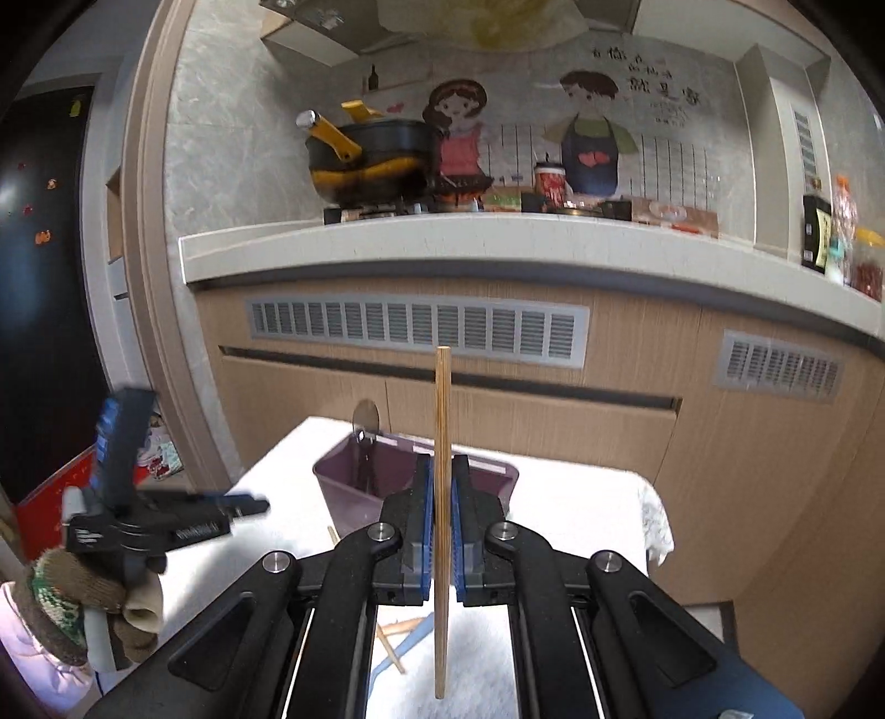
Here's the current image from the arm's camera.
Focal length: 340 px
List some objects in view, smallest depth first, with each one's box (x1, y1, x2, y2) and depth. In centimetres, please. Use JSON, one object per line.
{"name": "purple plastic basket", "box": [313, 434, 518, 536], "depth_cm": 30.5}
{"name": "gas stove", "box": [324, 201, 434, 225], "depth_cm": 67.2}
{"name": "red and white can", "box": [534, 161, 566, 207], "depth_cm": 72.4}

